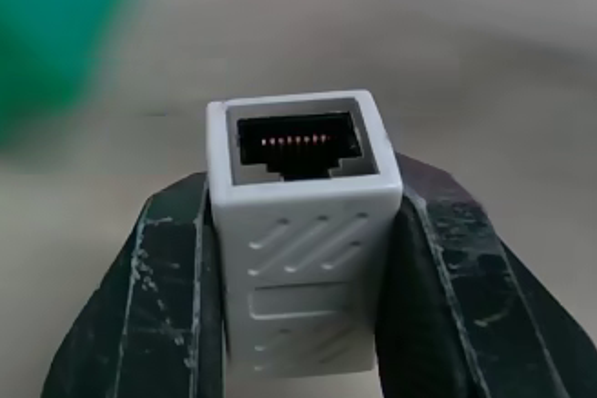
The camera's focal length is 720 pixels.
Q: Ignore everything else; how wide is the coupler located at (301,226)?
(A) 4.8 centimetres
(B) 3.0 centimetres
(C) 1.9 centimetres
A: C
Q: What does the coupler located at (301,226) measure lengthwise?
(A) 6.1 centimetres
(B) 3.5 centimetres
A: B
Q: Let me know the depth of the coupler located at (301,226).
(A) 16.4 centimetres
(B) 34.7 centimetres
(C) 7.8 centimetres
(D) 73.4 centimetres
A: C
